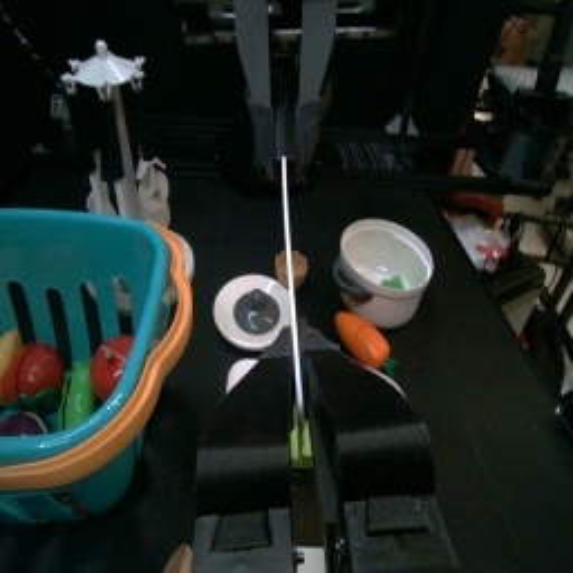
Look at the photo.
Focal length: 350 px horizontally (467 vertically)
Operator: Camera-to-point at column 459, row 417 range? Roughly is fine. Tell me briefly.
Robot: Around 313 mm.
Operator: camera to the point at column 498, row 177 distance pls
Roughly is fine. Tell me briefly.
Robot: About 537 mm from the camera.
Operator: depth from camera for the point at column 318, row 256
Roughly is fine. Tell me briefly.
Robot: Depth: 431 mm.
Operator: which of the point at column 495, row 184 and the point at column 30, row 424 does the camera see from farther away
Tell me briefly.
Robot: Looks like the point at column 495, row 184.
Operator: is the point at column 173, row 106 behind the point at column 79, row 130 depth-wise
(yes/no)
Robot: Yes.
